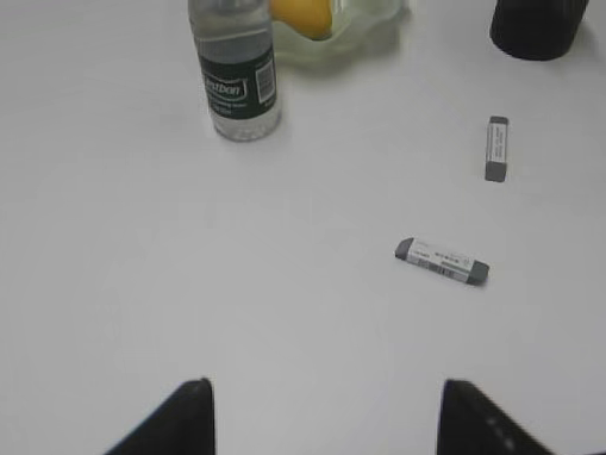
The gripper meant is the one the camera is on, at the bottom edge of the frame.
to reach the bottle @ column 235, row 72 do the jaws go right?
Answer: no
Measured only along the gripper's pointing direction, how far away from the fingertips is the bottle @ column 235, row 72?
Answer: around 35.8 cm
